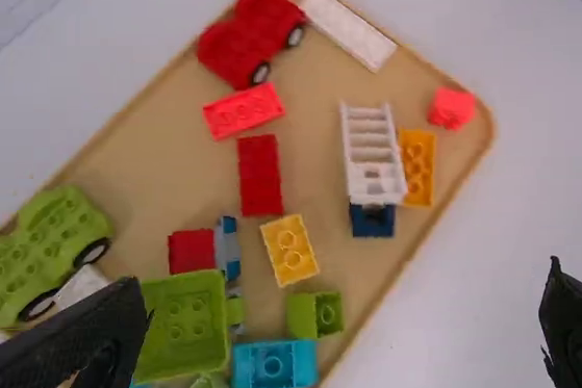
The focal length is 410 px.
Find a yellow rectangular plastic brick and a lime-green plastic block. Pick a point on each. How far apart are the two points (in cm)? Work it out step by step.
Yellow rectangular plastic brick: at (285, 234), depth ≈ 31.1 cm
Lime-green plastic block: at (313, 312), depth ≈ 28.7 cm
Offset in the image plane ≈ 5.5 cm
Depth offset = 31.1 − 28.7 = 2.4 cm
Distance = √(offset in the image plane² + depth offset²) = √(5.5² + 2.4²) = 6.0 cm
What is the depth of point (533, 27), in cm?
41.1
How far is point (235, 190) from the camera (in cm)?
33.9
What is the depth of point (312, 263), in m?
0.307
